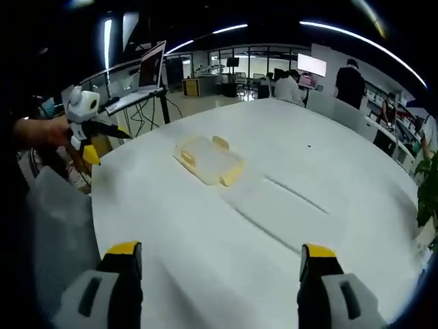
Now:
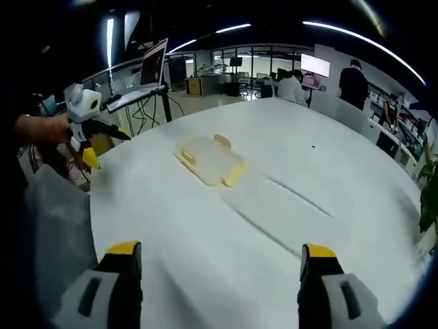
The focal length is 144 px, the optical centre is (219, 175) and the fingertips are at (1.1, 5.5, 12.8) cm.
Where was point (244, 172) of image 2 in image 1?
[242, 172]
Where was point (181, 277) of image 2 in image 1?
[180, 278]
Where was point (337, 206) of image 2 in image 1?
[334, 204]
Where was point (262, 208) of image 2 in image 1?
[260, 206]
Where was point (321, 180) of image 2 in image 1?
[317, 179]
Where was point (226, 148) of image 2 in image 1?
[224, 149]
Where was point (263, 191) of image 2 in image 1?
[261, 190]
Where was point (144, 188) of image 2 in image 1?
[144, 188]
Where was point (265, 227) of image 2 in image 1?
[264, 224]
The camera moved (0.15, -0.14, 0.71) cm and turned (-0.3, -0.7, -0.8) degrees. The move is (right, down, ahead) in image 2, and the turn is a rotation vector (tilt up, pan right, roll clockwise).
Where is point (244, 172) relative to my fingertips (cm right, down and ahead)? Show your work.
Match in image 1: (242, 172)
Lens distortion: small
With the camera's turn undone = (242, 172) rotated by (0.3, 0.7, 0.8) degrees = (244, 172)
Parallax in x = 244 − 244 = 0 px, too small to triangulate
Depth by eye ≈ 29.7 cm
Right of the camera ≈ 5.0 cm
Down from the camera ≈ -0.6 cm
From the fingertips = (right, down, depth) − fingertips = (5.0, -0.6, 29.7) − (1.1, 5.5, 12.8) = (3.9, -6.1, 16.9) cm
Would closing now pinch that exact spot? no
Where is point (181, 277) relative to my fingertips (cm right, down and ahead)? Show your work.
Match in image 1: (180, 278)
Lens distortion: too large to triangulate
Depth by eye ≈ 14.7 cm
Right of the camera ≈ -5.0 cm
Down from the camera ≈ 13.3 cm
From the fingertips = (right, down, depth) − fingertips = (-5.0, 13.3, 14.7) − (1.1, 5.5, 12.8) = (-6.1, 7.8, 1.9) cm
Would closing now pinch that exact spot? no
